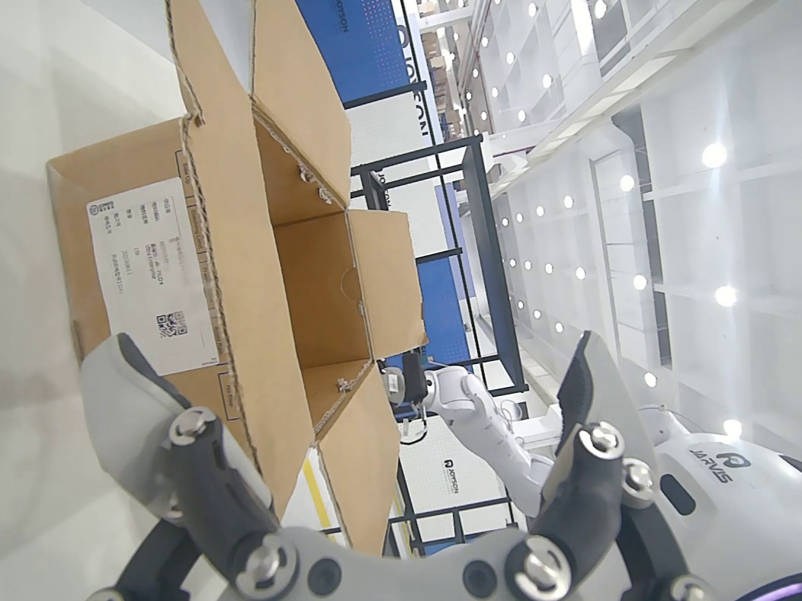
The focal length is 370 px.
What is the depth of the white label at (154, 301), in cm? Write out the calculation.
Actual size ~ 12.8 cm
Endpoints: (131, 189), (170, 373)
Apparent size = sqrt((170 - 131)**2 + (373 - 189)**2) = 188 px
Depth = focal length * actual size / apparent size = 370 * 12.8 / 188 = 25.2 cm
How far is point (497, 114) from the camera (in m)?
6.233
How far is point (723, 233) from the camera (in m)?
3.950
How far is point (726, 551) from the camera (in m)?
0.351
